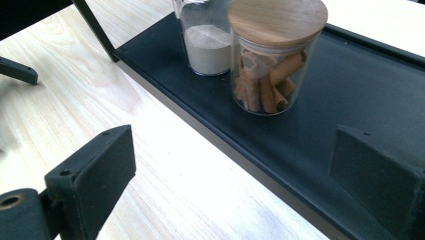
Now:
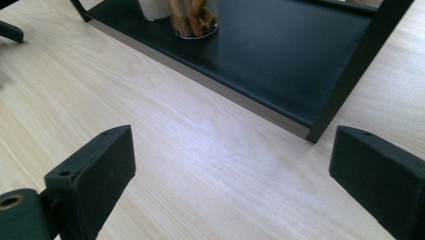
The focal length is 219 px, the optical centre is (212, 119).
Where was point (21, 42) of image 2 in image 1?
[34, 84]
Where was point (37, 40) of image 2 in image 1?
[54, 82]
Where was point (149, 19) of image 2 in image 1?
[199, 73]
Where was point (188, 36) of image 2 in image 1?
[256, 112]
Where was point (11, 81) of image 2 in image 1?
[16, 145]
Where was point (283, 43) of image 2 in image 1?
[399, 141]
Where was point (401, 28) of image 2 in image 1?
out of view
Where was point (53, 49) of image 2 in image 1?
[72, 99]
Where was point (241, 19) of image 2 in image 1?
[327, 88]
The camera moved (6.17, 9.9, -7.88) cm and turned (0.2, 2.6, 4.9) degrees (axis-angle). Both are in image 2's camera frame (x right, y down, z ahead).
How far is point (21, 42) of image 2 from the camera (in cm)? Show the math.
Same point in image 1: (34, 84)
Lens distortion: small
With the camera's turn undone = (34, 84) rotated by (-0.2, -2.6, -4.9) degrees = (14, 100)
Disparity in y = 100 - 42 = 58 px
Pixels from centre = 100 - 119 = -19 px
Depth = (focal length × move down - pixels from centre × move ahead) / disparity = (219 × 9.9 - (-19) × (-7.88)) / 58 = (2168.1 - 149.72) / 58 = 2018.38 / 58 = 34.8 cm
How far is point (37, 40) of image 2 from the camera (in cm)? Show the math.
Same point in image 1: (54, 82)
Lens distortion: small
With the camera's turn undone = (54, 82) rotated by (-0.2, -2.6, -4.9) degrees = (36, 96)
Disparity in y = 96 - 40 = 56 px
Pixels from centre = 96 - 119 = -23 px
Depth = (focal length × move down - pixels from centre × move ahead) / disparity = (219 × 9.9 - (-23) × (-7.88)) / 56 = (2168.1 - 181.24) / 56 = 1986.86 / 56 = 35.5 cm
